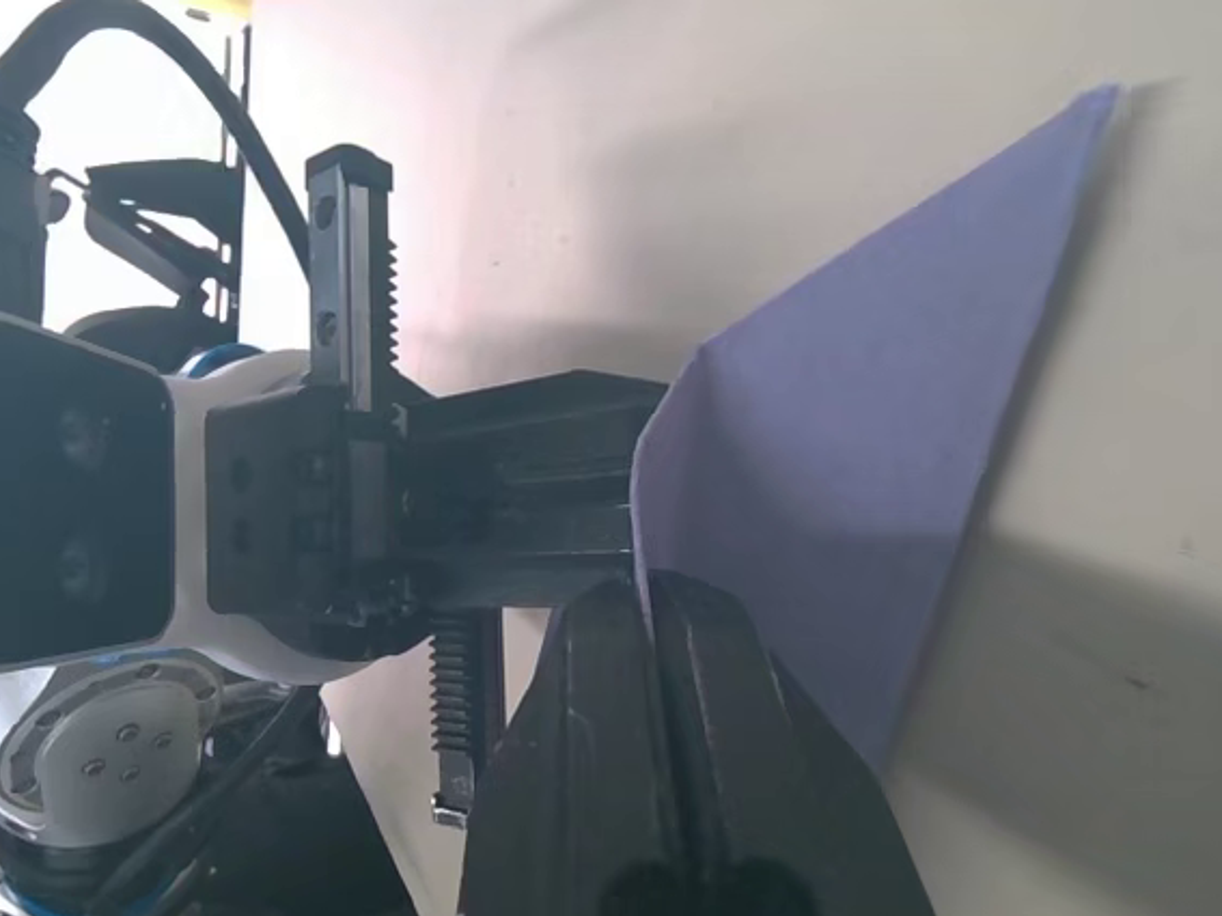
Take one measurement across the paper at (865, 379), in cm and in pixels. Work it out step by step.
Physical size ~ 3.5 cm
Edge pixels: (728, 331), (996, 426)
Size in the image = sqrt((996 - 728)**2 + (426 - 331)**2) = 284 px
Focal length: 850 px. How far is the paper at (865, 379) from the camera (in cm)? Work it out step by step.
Distance from the camera = focal length * physical size / size in the image = 850 * 3.5 / 284 = 10.5 cm
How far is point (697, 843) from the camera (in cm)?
6.1
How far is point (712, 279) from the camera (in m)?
0.140
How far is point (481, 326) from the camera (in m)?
0.226
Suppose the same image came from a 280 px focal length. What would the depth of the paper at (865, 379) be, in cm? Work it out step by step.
Distance from the camera = focal length * physical size / size in the image = 280 * 3.5 / 284 = 3.5 cm
